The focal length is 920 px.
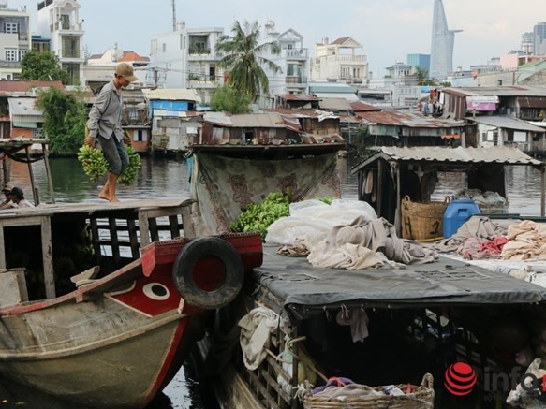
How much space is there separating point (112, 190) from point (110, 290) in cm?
237

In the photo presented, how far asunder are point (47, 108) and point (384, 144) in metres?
18.7

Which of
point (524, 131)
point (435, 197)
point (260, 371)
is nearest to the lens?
point (260, 371)

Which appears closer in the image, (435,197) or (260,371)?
(260,371)

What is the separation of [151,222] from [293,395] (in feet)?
11.6

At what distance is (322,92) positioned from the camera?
214ft

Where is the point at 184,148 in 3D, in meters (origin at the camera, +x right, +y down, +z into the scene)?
(-4.70, -2.97, 48.53)

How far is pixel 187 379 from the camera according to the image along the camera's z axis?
33.1 ft

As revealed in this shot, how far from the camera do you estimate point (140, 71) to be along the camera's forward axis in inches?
2532

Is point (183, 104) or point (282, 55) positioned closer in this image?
point (183, 104)

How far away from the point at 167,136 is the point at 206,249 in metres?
44.1

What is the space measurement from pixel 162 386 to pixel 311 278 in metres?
1.80

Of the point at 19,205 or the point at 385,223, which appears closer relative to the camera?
the point at 385,223

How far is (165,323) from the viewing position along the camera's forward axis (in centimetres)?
693

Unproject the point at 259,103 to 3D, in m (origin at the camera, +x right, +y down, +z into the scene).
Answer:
(-0.81, -6.26, 56.83)

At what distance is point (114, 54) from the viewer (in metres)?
75.3

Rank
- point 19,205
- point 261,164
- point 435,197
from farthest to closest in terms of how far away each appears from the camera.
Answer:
point 435,197
point 261,164
point 19,205

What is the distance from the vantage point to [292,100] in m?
54.5

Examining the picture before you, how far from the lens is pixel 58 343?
7620 mm

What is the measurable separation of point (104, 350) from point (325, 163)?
5.62 m

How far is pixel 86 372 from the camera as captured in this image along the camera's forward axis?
7.66m

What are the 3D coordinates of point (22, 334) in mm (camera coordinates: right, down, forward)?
(-2171, 1126, 7969)

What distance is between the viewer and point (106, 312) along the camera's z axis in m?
7.15
